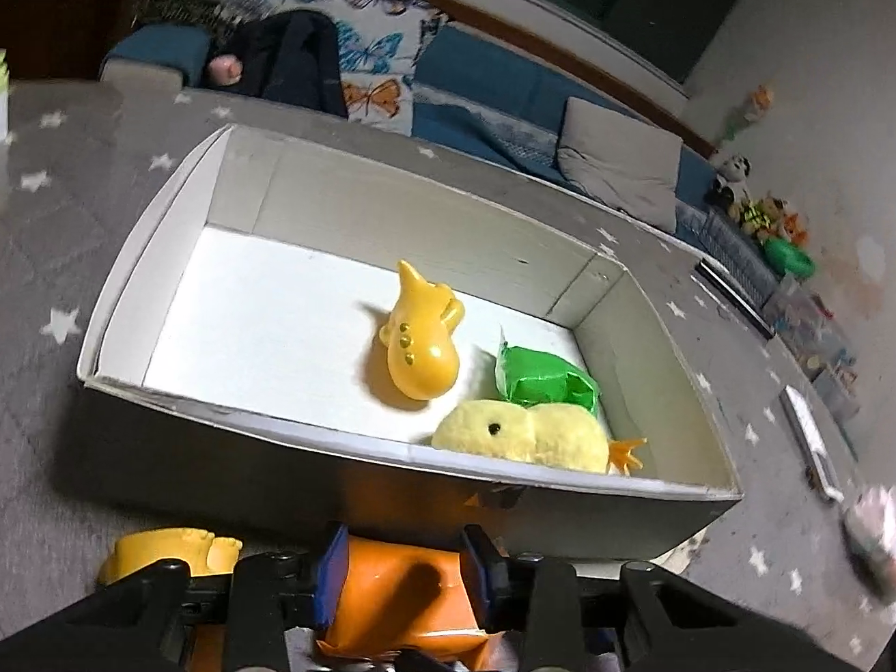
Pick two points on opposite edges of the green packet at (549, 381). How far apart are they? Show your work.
Physical size ≈ 5.9 cm
Edges: (495, 365), (598, 396)
Size in pixels = √((598 − 495)² + (396 − 365)²) = 108 px
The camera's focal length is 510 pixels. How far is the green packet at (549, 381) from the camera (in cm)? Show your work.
Distance from the camera = focal length × physical size / size in pixels = 510 × 5.9 / 108 = 27.9 cm
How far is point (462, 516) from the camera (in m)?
0.176
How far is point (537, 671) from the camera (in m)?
0.063
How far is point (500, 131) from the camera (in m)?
1.705
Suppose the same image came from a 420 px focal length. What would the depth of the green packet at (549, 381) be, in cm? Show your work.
Distance from the camera = focal length × physical size / size in pixels = 420 × 5.9 / 108 = 22.9 cm
